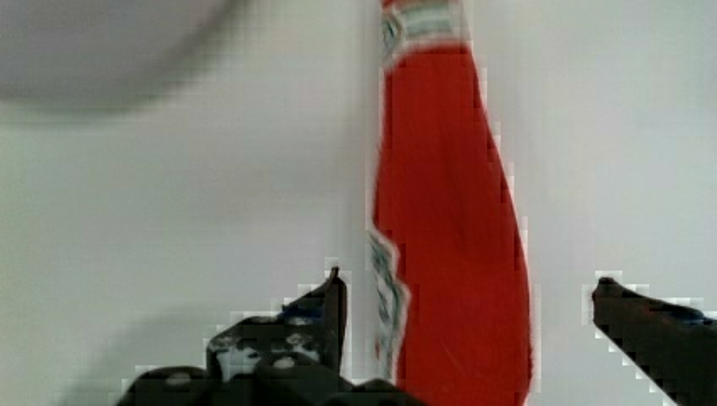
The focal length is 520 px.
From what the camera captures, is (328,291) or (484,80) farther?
(484,80)

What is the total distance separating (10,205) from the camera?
0.240 metres

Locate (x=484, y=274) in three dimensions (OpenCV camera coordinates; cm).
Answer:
(4.9, 3.2, 21.8)

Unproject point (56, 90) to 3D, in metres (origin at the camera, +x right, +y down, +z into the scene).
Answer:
(-0.142, -0.049, 0.240)

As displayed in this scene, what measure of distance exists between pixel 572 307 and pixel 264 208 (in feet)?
0.487

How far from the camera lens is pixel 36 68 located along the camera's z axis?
0.238 metres

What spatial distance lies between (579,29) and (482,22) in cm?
4.6

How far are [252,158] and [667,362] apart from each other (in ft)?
0.589

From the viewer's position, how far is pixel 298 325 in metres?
0.120

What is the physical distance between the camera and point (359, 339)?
0.238 metres

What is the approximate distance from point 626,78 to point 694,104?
0.034m

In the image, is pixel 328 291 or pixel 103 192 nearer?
pixel 328 291

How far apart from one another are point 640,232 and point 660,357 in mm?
123

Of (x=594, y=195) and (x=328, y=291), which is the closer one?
(x=328, y=291)

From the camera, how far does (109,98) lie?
0.241 m

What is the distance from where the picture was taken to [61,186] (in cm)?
24.1

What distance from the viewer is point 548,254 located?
0.795 ft

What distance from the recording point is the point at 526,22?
25.0 cm

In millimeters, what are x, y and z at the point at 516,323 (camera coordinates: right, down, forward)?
(62, 52, 215)

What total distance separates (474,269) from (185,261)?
130mm

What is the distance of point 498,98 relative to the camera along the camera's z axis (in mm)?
248
